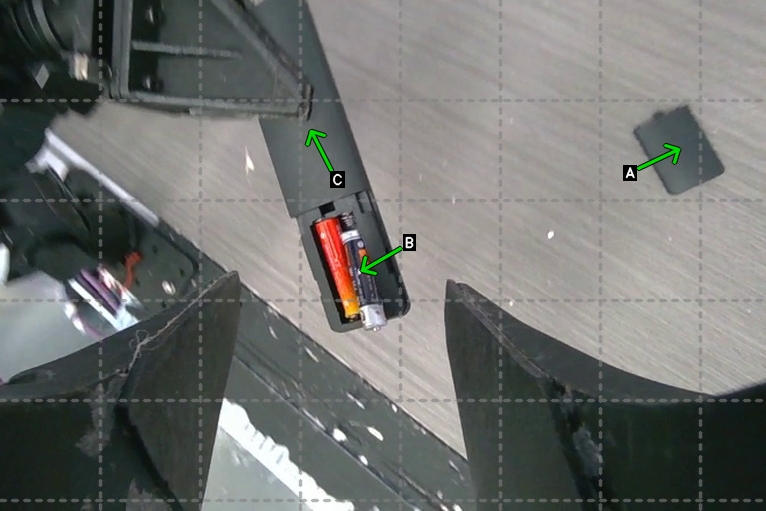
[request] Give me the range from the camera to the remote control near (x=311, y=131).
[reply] Roughly 214 millimetres.
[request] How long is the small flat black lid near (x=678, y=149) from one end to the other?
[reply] About 61 millimetres, I think.
